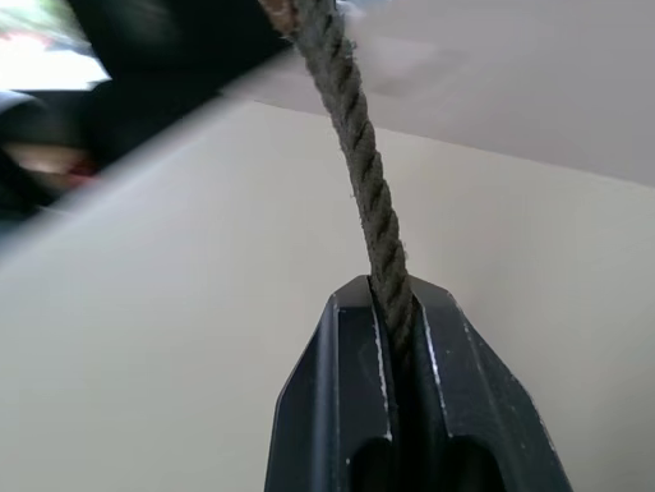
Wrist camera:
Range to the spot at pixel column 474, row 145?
20.9 centimetres or so.

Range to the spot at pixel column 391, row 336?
7.4 centimetres or so.

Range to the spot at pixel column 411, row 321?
7.5 centimetres or so.

